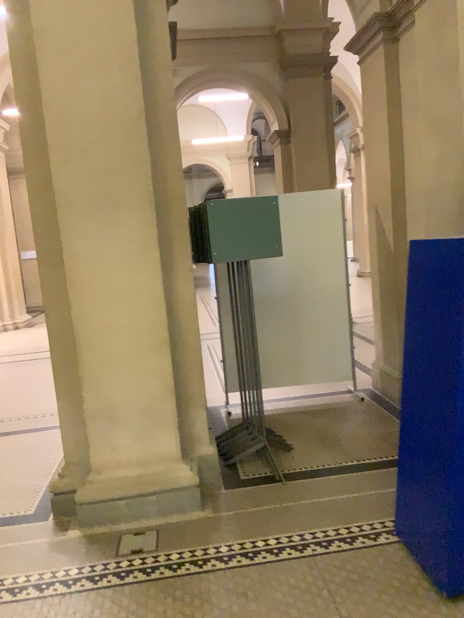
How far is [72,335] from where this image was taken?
300cm

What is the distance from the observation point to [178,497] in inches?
118

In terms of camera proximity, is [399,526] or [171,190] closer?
[399,526]

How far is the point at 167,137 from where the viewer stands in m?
2.97

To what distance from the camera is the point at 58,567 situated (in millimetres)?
2557

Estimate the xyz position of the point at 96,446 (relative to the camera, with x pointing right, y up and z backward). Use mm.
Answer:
(-788, -808, -2975)

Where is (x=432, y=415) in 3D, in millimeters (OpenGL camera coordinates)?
(828, -449, -2133)

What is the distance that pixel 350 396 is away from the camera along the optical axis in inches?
189

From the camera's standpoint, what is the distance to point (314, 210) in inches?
185

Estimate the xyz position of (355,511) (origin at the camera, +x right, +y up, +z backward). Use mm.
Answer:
(669, -1121, -2814)

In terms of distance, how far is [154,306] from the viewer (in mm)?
2924

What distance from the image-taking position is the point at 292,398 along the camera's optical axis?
4.78 meters

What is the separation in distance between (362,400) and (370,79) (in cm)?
286

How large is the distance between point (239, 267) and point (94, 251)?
1.03 metres

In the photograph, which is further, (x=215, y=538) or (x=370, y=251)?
(x=370, y=251)

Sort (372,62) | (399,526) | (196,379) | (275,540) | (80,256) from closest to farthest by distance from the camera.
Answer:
1. (399,526)
2. (275,540)
3. (80,256)
4. (196,379)
5. (372,62)

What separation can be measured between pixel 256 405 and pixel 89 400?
1.30m

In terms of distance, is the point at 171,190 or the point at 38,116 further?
the point at 171,190

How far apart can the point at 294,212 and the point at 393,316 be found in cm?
129

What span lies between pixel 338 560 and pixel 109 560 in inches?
44.8

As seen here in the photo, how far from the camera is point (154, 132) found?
2.91 m

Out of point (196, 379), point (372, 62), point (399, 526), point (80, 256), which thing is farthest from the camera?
point (372, 62)

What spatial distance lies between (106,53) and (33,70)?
0.39 metres
